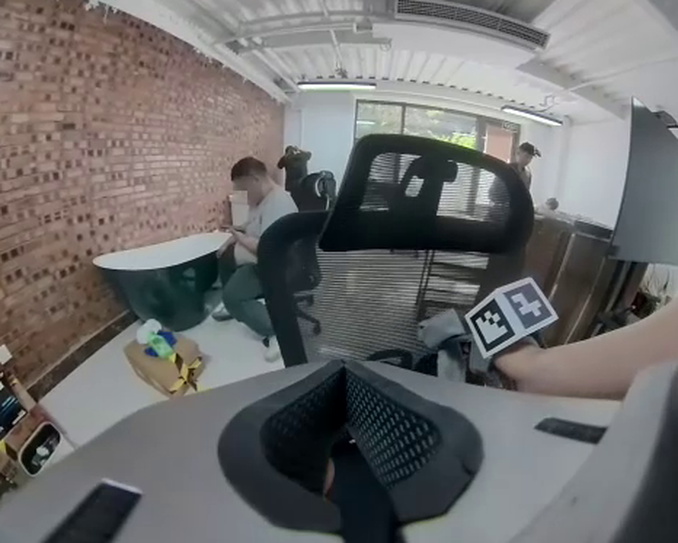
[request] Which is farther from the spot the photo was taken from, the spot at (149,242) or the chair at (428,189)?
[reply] the spot at (149,242)
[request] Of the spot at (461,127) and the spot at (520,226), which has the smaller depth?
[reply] the spot at (520,226)
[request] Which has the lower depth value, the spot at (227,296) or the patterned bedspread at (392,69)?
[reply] I can't spot any patterned bedspread.
